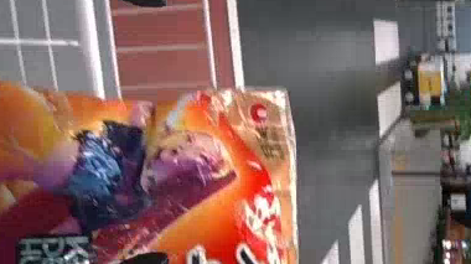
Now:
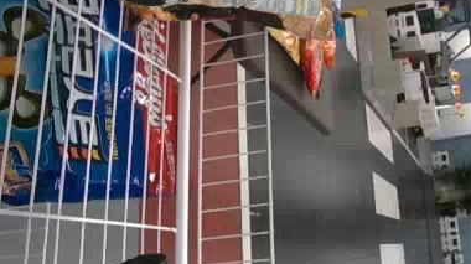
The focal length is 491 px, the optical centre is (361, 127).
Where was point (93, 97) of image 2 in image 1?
out of view
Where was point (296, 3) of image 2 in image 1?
out of view
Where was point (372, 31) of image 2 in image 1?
out of view
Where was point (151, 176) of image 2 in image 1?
out of view
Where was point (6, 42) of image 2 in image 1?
out of view
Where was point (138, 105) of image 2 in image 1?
out of view
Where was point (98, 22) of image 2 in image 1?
out of view
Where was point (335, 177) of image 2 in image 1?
out of view
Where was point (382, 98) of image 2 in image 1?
out of view
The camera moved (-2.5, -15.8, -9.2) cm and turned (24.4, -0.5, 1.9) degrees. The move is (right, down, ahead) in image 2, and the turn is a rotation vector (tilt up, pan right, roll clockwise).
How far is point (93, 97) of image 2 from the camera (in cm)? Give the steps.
Match in image 1: out of view, so can't triangulate
Depth: about 45.4 cm
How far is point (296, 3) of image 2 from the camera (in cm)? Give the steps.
Match in image 1: out of view, so can't triangulate
Depth: about 49.6 cm
